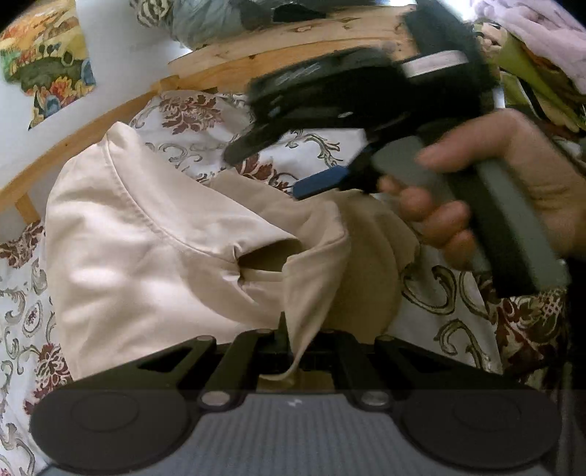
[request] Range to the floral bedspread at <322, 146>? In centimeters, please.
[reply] It's about 33.2 centimetres away.
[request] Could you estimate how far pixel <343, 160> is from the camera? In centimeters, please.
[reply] That's 32.2 centimetres.
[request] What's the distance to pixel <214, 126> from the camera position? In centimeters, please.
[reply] Looks like 49.9 centimetres.
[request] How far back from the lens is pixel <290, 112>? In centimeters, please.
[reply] Somewhere near 13.9 centimetres.
